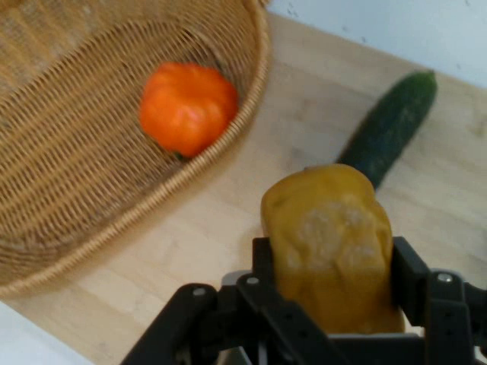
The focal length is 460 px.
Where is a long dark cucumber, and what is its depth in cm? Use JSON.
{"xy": [389, 125], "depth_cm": 36.1}
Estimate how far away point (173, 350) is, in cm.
10.7
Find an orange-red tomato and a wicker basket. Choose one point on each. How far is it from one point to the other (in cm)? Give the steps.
Orange-red tomato: pixel (187, 106), depth ≈ 34.4 cm
Wicker basket: pixel (84, 190), depth ≈ 40.8 cm
Offset in the image plane ≈ 11.7 cm
Depth offset = 40.8 - 34.4 = 6.4 cm
Total distance = √(offset in the image plane² + depth offset²) = √(11.7² + 6.4²) = 13.3 cm
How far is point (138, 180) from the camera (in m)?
0.41
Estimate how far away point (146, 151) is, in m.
0.41
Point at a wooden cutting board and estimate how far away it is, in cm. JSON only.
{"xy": [190, 252], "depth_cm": 39.8}
